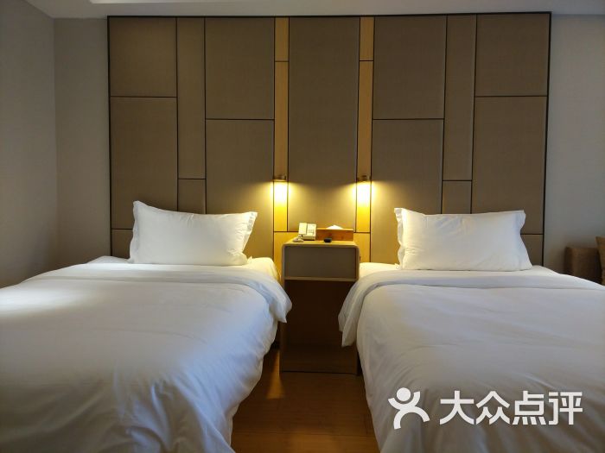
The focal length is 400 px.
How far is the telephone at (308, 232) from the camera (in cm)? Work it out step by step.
Opposite edges: (298, 231), (316, 231)
Physical size across the view ≈ 12.4 cm
Size in pixels = 316 − 298 = 18 px
Depth = focal length × physical size / size in pixels = 400 × 12.4 / 18 = 275.6 cm
